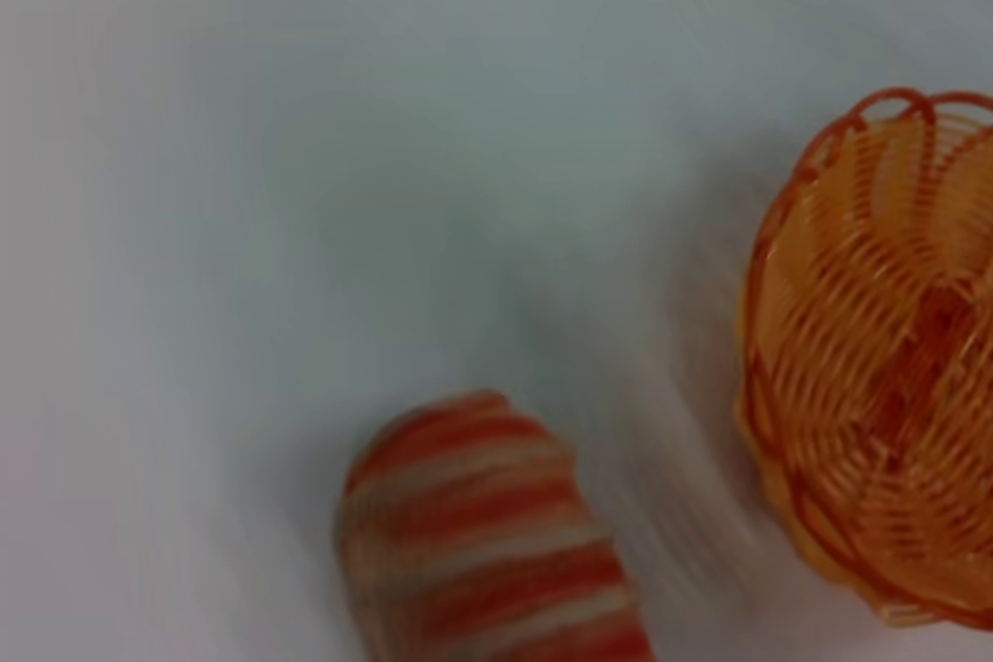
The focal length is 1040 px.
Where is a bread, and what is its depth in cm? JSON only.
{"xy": [489, 549], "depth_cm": 21.9}
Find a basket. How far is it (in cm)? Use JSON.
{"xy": [884, 396], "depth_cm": 29.7}
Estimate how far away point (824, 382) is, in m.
0.296
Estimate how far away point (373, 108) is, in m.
0.315
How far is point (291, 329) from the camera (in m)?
0.270
